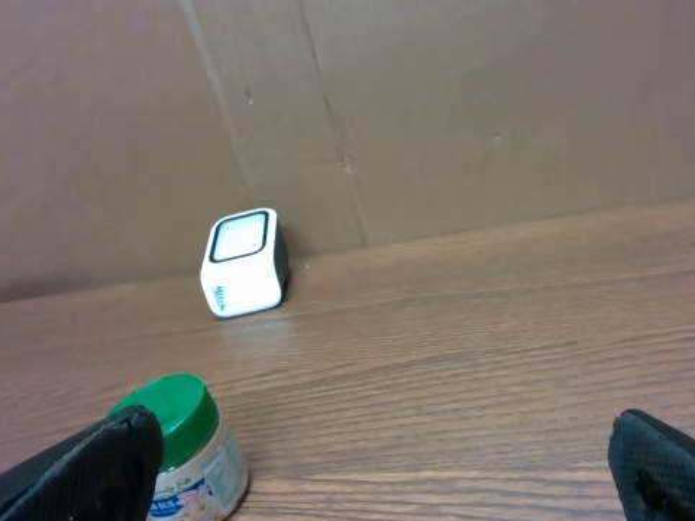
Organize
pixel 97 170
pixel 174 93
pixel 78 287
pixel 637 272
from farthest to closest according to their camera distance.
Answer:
pixel 78 287 → pixel 97 170 → pixel 174 93 → pixel 637 272

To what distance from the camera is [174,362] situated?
0.51 m

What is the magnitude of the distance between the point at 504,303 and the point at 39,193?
2.319ft

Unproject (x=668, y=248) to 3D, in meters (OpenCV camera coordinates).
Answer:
(0.324, -0.012, 0.445)

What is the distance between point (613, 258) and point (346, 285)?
293mm

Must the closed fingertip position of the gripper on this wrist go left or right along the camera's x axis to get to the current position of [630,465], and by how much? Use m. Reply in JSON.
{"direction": "right", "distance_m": 0.045}

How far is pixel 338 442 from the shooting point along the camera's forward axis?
34.4 centimetres

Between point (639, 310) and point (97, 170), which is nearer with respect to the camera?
point (639, 310)

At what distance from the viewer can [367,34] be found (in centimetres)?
53.0

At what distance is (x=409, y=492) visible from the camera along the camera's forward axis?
0.945 ft

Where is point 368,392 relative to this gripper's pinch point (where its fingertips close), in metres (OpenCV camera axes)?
(0.010, 0.073, 0.289)

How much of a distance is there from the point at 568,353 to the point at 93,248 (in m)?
0.72

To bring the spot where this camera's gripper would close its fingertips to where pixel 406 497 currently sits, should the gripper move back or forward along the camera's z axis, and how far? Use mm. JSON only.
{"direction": "forward", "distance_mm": 192}

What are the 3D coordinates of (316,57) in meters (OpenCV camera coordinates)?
(-0.035, -0.240, 0.556)

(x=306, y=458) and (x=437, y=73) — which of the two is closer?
(x=306, y=458)

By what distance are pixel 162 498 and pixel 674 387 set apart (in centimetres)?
33.0

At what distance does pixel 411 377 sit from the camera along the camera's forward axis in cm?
38.4

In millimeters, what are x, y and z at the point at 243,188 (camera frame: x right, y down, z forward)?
(-141, -99, 663)

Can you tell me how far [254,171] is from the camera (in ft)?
2.12

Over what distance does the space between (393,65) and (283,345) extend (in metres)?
0.34

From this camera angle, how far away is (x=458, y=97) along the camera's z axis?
0.54 meters

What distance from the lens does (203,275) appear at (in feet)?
1.83

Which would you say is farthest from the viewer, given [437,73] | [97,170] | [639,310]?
[97,170]

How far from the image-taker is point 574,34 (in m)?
0.48

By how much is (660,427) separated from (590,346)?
1.026 feet

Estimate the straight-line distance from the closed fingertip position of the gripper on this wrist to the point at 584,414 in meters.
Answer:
0.26

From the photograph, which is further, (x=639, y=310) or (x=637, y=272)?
(x=637, y=272)
